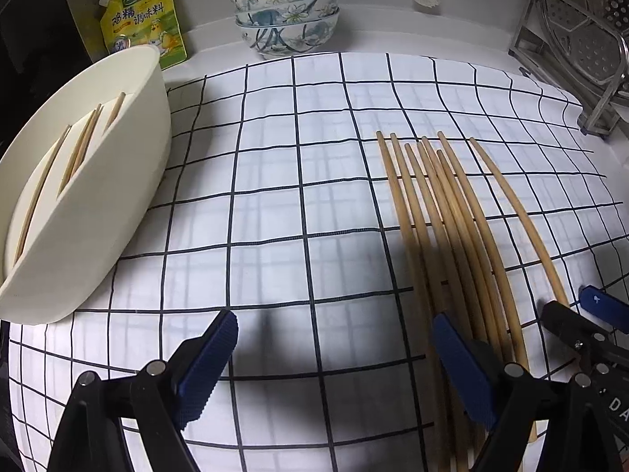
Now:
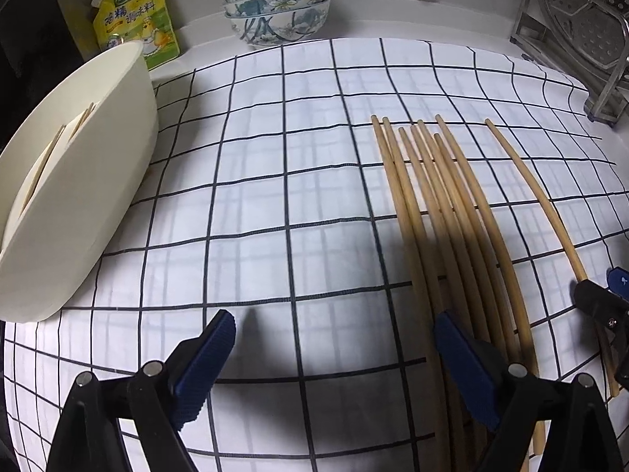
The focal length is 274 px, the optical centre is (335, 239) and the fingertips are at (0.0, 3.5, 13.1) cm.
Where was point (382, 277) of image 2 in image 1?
[392, 283]
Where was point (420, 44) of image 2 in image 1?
[424, 60]
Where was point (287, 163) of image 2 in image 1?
[302, 174]
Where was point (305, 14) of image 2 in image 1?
[316, 26]
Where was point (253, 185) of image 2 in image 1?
[270, 195]
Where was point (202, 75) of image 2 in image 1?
[213, 82]
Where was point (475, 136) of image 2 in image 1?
[474, 152]
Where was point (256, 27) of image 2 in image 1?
[268, 37]
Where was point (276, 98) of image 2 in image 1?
[288, 110]
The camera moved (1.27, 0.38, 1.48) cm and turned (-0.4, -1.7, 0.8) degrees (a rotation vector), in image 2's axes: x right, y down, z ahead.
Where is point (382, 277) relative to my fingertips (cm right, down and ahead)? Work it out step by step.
Same point in image 1: (392, 283)
Lens distortion: small
Corrected for the turn = (392, 283) rotated by (0.4, 1.7, -0.8) degrees = (401, 280)
Shift in x = 401 - 382 = 19 px
Pixels from centre = 401 - 335 = 66 px
Depth = (focal length × move right - pixels from centre × move ahead) / shift = (274 × 1.27 - 66 × 1.48) / 19 = (347.98 - 97.68) / 19 = 250.3 / 19 = 13.2 cm
Right of the camera = (x - centre x) × depth / focal length = (382 - 335) × 13.2 / 274 = 2.3 cm
Down from the camera = (y - centre y) × depth / focal length = (277 - 239) × 13.2 / 274 = 1.8 cm
From the fingertips = (right, down, depth) - fingertips = (2.3, 1.8, 13.2) - (0.0, 3.5, 13.1) = (2.3, -1.7, 0.1) cm
Is that point where the fingertips would close? maybe
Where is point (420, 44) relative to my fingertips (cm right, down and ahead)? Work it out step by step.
Same point in image 1: (424, 60)
Lens distortion: too large to triangulate
Depth by eye ≈ 20.3 cm
Right of the camera ≈ 8.0 cm
Down from the camera ≈ -18.5 cm
From the fingertips = (right, down, depth) - fingertips = (8.0, -18.5, 20.3) - (0.0, 3.5, 13.1) = (8.0, -22.0, 7.2) cm
Is that point where the fingertips would close? no
